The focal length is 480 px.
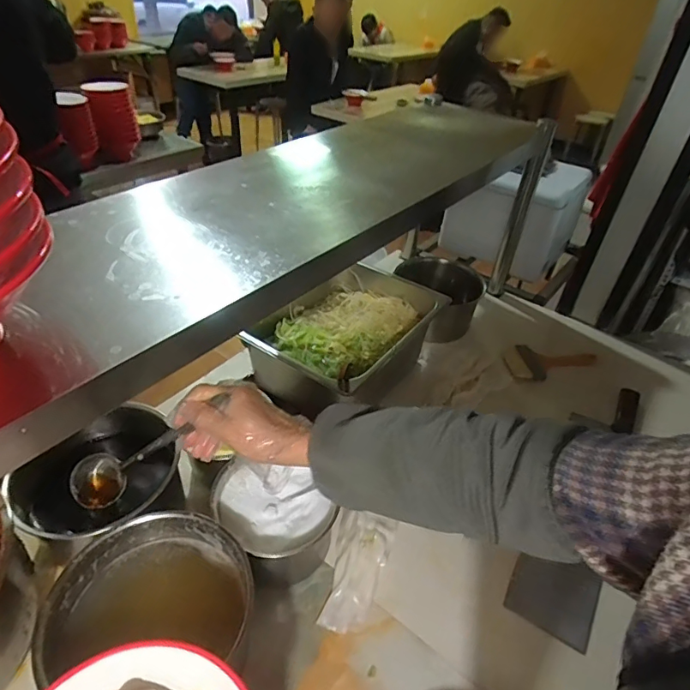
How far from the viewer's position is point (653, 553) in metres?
0.303

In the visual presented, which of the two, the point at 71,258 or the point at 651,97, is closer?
the point at 71,258

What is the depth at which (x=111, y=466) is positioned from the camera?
601 millimetres

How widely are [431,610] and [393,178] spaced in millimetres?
988

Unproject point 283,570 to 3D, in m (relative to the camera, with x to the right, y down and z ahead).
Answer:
(-0.079, 0.289, 0.621)

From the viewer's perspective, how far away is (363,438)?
447 mm

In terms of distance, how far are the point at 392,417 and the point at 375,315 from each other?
47.6cm

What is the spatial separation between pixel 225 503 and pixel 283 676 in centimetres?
20.1

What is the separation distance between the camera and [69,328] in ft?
1.262

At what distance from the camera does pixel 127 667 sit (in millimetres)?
392

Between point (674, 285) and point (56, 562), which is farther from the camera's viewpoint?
point (674, 285)

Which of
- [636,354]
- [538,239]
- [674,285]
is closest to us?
[636,354]

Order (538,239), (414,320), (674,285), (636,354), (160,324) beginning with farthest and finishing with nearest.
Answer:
1. (674,285)
2. (538,239)
3. (636,354)
4. (414,320)
5. (160,324)

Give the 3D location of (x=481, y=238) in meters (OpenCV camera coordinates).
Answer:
(0.365, -0.286, 1.288)

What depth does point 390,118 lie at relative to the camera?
3.410 ft

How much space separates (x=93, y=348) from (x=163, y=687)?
282 mm

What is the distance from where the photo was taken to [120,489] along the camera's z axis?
0.601m

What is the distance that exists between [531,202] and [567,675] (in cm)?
90.1

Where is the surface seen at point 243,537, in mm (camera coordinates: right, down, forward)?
(-124, 236, 591)

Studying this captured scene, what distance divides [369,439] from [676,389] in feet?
2.737

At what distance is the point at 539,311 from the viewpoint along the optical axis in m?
1.143

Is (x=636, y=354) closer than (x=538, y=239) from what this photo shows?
Yes

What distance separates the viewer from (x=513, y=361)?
965mm
